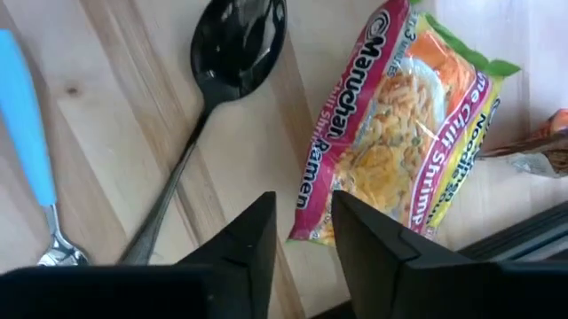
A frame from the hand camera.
How far is the blue handle near (27, 133) from me, looking through this camera? No need to be exact. Answer in a sentence. Looking through the camera, the blue handle near (27, 133) is about 14 cm away.
I'd like the distance from the camera to the spot at pixel (381, 100). No need to be exact. Answer in a sentence. Looking through the camera, the spot at pixel (381, 100) is about 14 cm away.
Is the ramen packet near (399, 142) nearer the camera than the spot at pixel (210, 103), or is it the reverse? Answer in a sentence. Between the spot at pixel (210, 103) and the ramen packet near (399, 142), the nearer to the camera turns out to be the ramen packet near (399, 142).
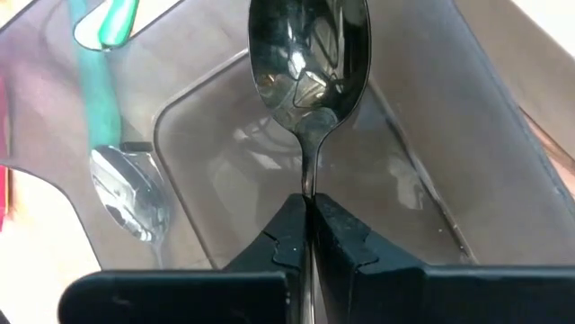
How far is the steel spoon near (310, 54) from me, looking through this camera? No need to be exact. Answer in a sentence. Looking through the camera, the steel spoon near (310, 54) is about 10 cm away.
I'd like the distance from the camera to the spot at pixel (368, 256). No need to be exact. Answer in a sentence. Looking through the camera, the spot at pixel (368, 256) is about 6 cm away.
Is the spot at pixel (358, 64) nearer the camera than the teal-handled spoon near (99, 81), or is it the reverse? Answer in a sentence. Between the teal-handled spoon near (99, 81) and the spot at pixel (358, 64), the nearer to the camera turns out to be the spot at pixel (358, 64).
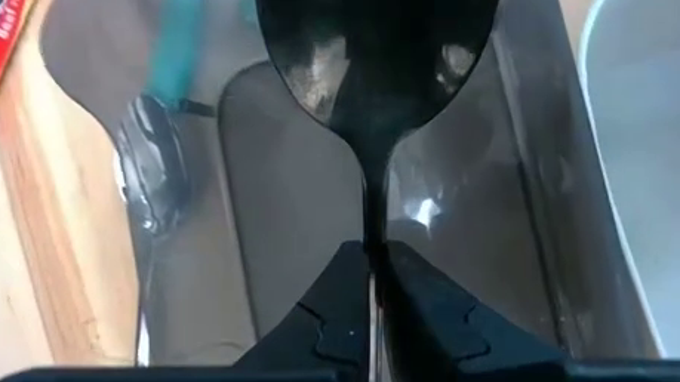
How far is the black spoon near (375, 25) from me, looking through this camera? No need to be exact. Answer in a sentence. Looking through the camera, the black spoon near (375, 25) is about 9 cm away.
I'd like the distance from the camera to the spot at pixel (21, 171). No need to be exact. Answer in a sentence. Looking through the camera, the spot at pixel (21, 171) is about 25 cm away.
Is the spot at pixel (440, 182) nearer the camera than the spot at pixel (428, 381), or is it the reverse? Answer in a sentence. Between the spot at pixel (428, 381) and the spot at pixel (440, 182), the nearer to the camera turns out to be the spot at pixel (428, 381).
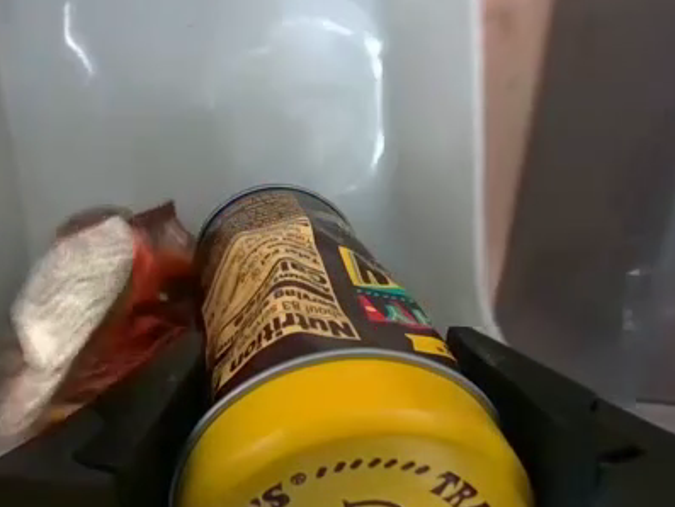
How far is the red-brown wrapped snack near (92, 313) from me, looking through this camera? No need to be exact. Answer in a sentence. Looking through the camera, the red-brown wrapped snack near (92, 313) is about 10 cm away.
I'd like the distance from the camera to the yellow lid near (357, 489). No need to be exact. Answer in a sentence. Looking through the camera, the yellow lid near (357, 489) is about 6 cm away.
Is the white bin near (233, 63) nearer the camera than the can near (289, 293), or is it the reverse? Answer in a sentence. Between the can near (289, 293) and the white bin near (233, 63), the nearer to the camera turns out to be the can.
